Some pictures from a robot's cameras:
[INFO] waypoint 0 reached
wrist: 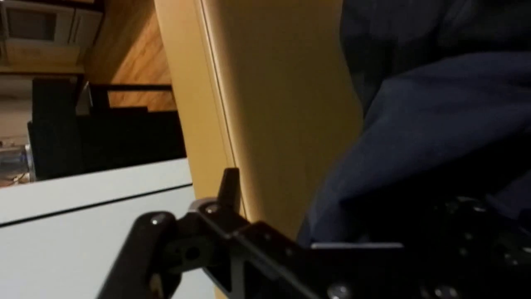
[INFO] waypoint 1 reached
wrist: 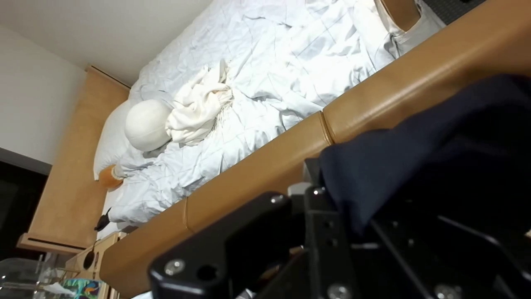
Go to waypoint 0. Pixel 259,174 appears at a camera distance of 259 millimeters.
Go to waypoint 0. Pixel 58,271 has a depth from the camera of 1121 millimeters.
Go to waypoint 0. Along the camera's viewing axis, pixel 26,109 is 3624 millimeters out.
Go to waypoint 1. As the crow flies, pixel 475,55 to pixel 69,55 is 2974 millimeters.
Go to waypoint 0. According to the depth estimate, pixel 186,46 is 288 millimeters from the camera.
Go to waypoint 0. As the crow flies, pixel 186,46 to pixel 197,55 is 22 millimeters.
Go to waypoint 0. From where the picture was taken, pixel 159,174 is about 1350 millimeters away.
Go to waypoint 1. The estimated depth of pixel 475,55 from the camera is 695 millimeters.
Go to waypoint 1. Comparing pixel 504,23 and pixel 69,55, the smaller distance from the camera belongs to pixel 504,23.
